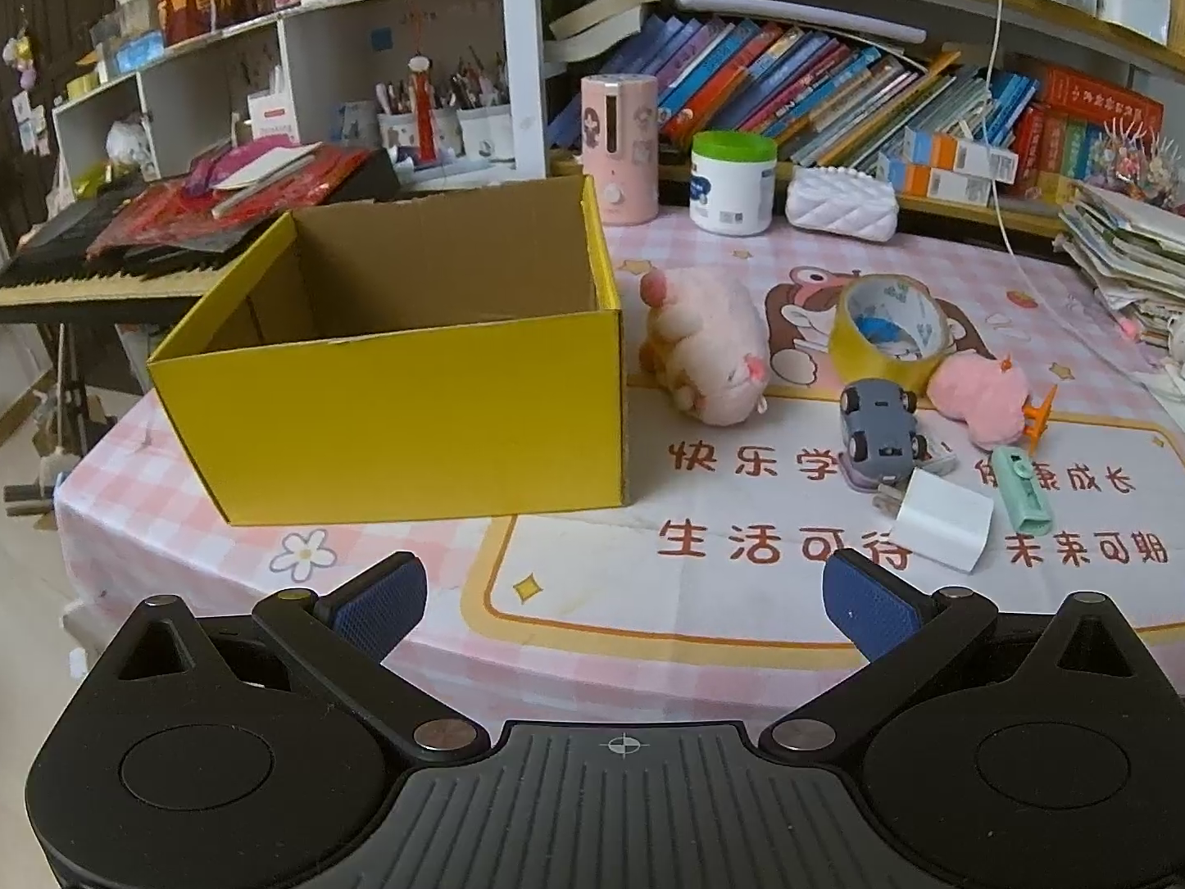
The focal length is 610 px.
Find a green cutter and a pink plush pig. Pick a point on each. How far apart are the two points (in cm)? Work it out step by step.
Green cutter: pixel (1023, 487), depth ≈ 30.8 cm
Pink plush pig: pixel (707, 356), depth ≈ 35.1 cm
Difference across the image ≈ 20.4 cm
Depth difference = 35.1 − 30.8 = 4.3 cm
Straight-line distance = √(difference across the image² + depth difference²) = √(20.4² + 4.3²) = 20.8 cm
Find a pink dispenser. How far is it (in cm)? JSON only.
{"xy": [621, 147], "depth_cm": 59.7}
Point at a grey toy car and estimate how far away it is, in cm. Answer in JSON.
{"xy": [879, 429], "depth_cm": 31.4}
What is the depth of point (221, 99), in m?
0.94
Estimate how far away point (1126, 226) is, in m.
0.43
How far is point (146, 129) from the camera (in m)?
0.80
